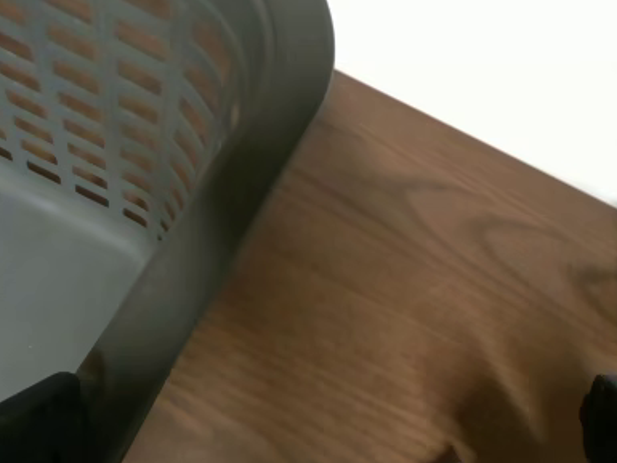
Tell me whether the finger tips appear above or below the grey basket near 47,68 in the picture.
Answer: Below.
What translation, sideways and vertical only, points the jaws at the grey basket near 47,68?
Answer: 5.4 inches to the left and 1.1 inches up.
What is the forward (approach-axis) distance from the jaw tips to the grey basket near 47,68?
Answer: About 7.5 inches.
